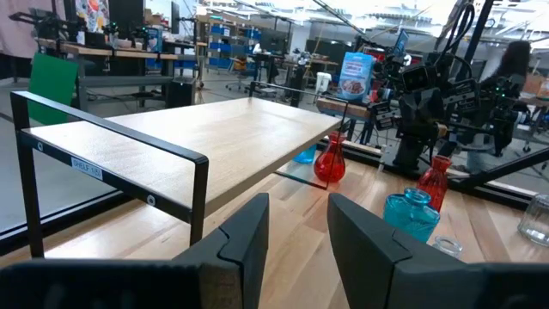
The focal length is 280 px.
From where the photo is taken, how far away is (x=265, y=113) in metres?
0.47

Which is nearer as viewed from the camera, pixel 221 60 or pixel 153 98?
pixel 153 98

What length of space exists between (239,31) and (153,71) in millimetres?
1431

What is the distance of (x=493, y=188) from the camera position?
2.185 ft

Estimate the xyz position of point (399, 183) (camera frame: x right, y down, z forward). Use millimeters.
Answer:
(293, 69, 648)

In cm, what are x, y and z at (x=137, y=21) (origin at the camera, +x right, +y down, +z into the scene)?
(-114.6, -110.3, 232.0)

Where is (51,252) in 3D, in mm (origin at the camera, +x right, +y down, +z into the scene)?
(-250, 110, 309)

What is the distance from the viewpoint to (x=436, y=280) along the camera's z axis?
46 mm

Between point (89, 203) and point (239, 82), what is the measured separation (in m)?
3.67

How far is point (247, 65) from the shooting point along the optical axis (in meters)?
3.98

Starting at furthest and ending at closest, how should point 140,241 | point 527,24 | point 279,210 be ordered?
point 527,24 > point 279,210 > point 140,241

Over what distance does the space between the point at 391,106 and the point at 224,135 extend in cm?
40.1

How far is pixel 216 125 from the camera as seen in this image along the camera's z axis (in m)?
0.36

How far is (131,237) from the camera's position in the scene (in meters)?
0.35

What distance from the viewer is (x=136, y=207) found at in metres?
0.41

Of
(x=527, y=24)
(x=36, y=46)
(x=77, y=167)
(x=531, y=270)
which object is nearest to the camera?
(x=531, y=270)

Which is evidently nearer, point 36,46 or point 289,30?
point 36,46

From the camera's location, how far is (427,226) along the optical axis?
351mm

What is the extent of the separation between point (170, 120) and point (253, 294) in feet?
1.03

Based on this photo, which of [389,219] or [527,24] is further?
[527,24]

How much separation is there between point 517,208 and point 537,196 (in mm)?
124

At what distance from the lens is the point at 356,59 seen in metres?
1.89

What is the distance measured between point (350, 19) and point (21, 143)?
3.82 meters
